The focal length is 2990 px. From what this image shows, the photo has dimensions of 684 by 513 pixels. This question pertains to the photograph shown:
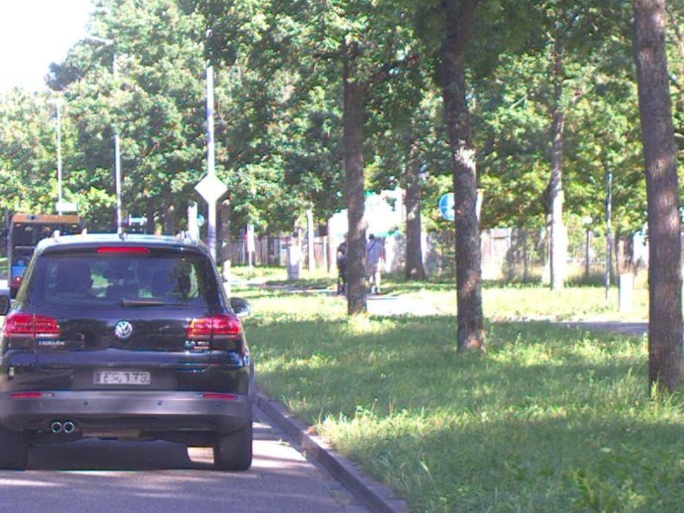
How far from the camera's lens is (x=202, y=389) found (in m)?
19.8

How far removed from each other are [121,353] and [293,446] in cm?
432

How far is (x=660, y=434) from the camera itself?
1990cm

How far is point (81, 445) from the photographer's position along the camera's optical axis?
66.9 ft

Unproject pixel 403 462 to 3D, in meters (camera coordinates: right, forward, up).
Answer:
(0.39, 19.16, -1.31)

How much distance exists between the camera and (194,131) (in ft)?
248

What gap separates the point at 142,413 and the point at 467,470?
2946 mm

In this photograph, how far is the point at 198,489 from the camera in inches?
768

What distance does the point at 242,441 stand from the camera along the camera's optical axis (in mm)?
20044

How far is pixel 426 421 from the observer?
21.9 m

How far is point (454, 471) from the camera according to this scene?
58.8ft

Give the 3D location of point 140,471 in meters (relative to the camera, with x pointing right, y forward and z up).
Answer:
(-1.39, 20.63, -1.48)

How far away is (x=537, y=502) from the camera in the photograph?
15585 mm

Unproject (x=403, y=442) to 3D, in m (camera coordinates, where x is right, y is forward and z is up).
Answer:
(0.42, 20.54, -1.27)
